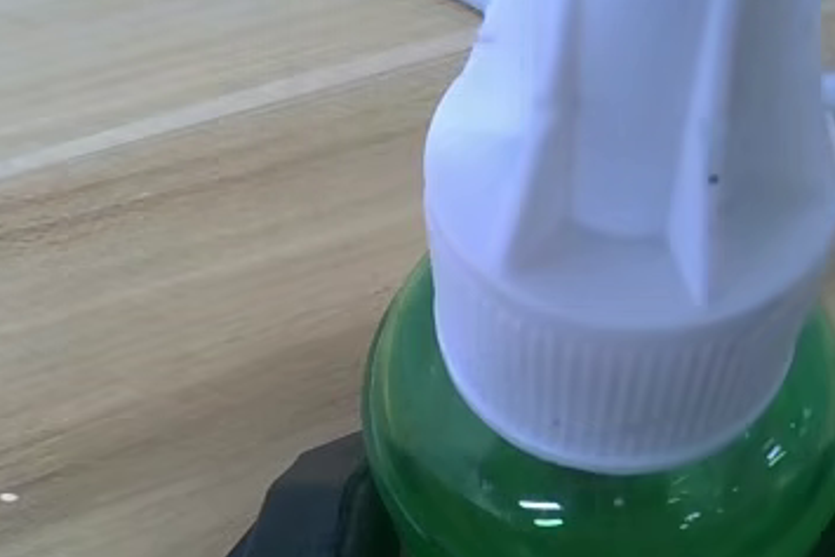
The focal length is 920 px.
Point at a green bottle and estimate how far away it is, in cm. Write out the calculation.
Position in the image: (610, 393)
Opposite edges: (431, 249), (831, 249)
Apparent span = 831 - 431 = 400 px
Physical span: about 2.5 cm
Distance = focal length * physical span / apparent span = 920 * 2.5 / 400 = 5.8 cm
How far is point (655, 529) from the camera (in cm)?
6.7
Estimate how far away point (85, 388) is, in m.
0.110
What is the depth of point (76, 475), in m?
0.104
